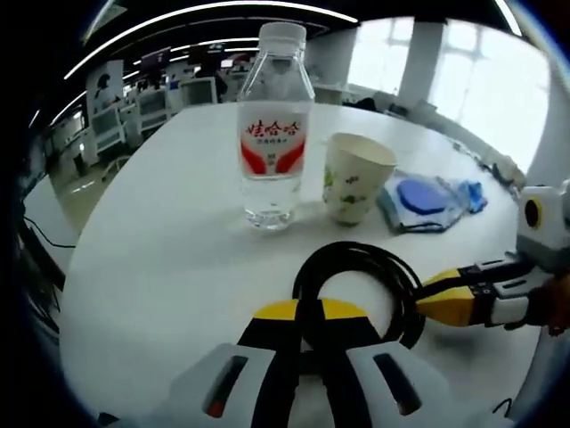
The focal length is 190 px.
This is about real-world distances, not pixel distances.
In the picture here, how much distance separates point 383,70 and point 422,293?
12.812ft

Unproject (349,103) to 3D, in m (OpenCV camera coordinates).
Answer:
(0.641, -1.638, 2.263)

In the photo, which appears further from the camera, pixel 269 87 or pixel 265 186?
pixel 265 186

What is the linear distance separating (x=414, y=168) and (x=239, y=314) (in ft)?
1.404

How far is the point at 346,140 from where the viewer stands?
18.7 cm

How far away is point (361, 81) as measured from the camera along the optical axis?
9.971ft

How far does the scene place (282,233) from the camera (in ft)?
0.601

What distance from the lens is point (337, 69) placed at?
343.6 cm

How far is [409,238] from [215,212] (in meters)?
0.223

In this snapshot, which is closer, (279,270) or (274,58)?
(274,58)

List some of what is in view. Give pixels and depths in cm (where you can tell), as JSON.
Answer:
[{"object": "round white table", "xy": [160, 240], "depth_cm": 15.2}, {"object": "coiled black cable", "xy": [361, 281]}, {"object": "patterned paper cup", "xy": [354, 178], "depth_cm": 15.7}, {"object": "red-and-white label", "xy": [272, 134], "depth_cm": 11.3}]

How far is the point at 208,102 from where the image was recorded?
5.069ft

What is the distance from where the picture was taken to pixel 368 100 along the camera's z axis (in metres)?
2.091

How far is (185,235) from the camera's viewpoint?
0.531ft

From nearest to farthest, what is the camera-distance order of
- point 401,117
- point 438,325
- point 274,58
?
point 274,58
point 438,325
point 401,117

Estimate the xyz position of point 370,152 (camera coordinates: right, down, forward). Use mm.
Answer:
(71, -71, 185)

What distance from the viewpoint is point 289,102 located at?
0.104 m

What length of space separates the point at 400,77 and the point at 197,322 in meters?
3.680
